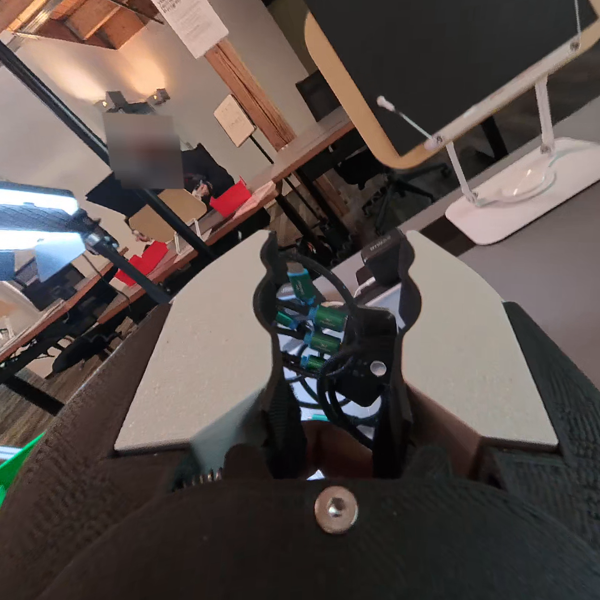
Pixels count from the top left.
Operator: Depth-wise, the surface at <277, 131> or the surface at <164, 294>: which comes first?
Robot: The surface at <164, 294>.
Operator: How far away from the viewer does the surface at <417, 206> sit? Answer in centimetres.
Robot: 220 cm.
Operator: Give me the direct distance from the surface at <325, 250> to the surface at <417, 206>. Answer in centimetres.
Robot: 65 cm.
